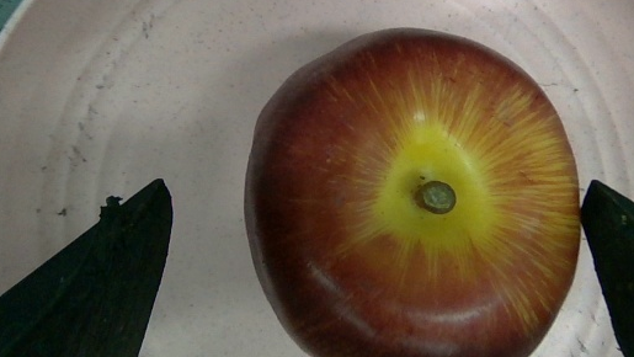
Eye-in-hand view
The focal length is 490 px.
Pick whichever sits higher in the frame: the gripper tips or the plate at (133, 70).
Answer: the plate at (133, 70)
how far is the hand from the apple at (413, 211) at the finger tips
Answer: 11 mm
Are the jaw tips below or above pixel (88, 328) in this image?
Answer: above
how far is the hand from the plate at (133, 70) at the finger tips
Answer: 97 mm
